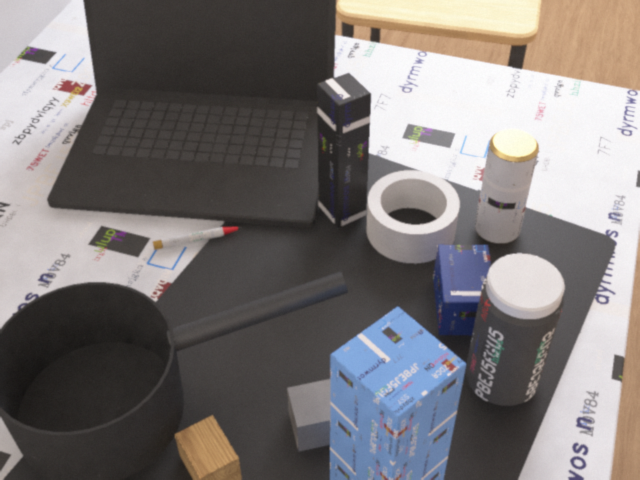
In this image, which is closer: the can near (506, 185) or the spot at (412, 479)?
The spot at (412, 479)
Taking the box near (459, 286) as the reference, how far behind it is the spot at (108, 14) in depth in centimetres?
23.3 cm
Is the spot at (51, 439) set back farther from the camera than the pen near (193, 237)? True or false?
False
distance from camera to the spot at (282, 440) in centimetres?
83.7 cm
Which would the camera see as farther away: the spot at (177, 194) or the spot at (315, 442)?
The spot at (177, 194)
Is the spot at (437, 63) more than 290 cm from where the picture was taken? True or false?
False
